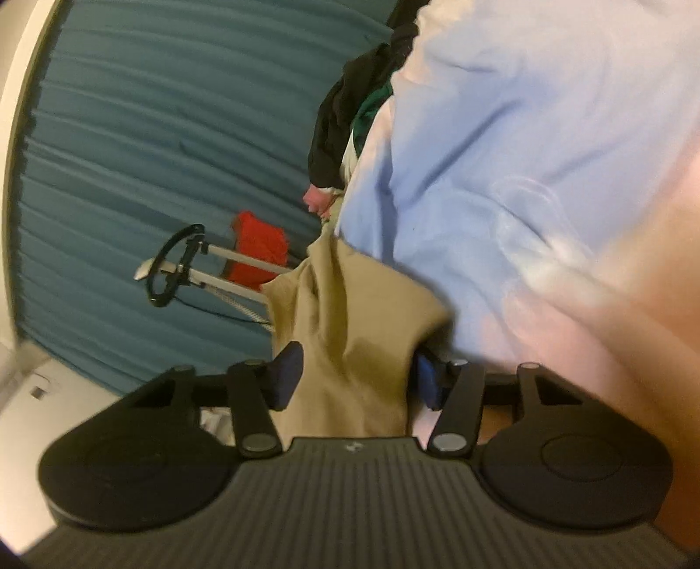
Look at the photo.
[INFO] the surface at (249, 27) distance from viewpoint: 103.8 centimeters
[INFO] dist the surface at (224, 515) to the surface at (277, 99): 140.4 centimeters
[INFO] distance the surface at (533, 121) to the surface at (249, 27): 143.8 centimeters
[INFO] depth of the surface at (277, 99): 118.5 centimeters
